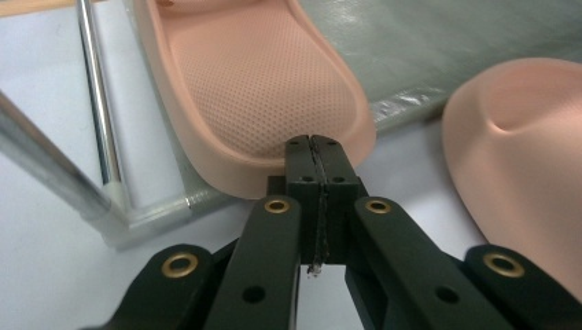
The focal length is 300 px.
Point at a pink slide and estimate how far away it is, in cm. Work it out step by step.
Location: (257, 83)
Opposite edges: (166, 109), (334, 52)
Size in the image = √((334 - 166)² + (109 - 52)²) = 177 px
Real size ≈ 9.2 cm
Depth = focal length · real size / size in the image = 300 · 9.2 / 177 = 15.6 cm
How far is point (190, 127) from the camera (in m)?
0.134
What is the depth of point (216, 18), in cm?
18.5
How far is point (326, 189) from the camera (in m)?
0.083
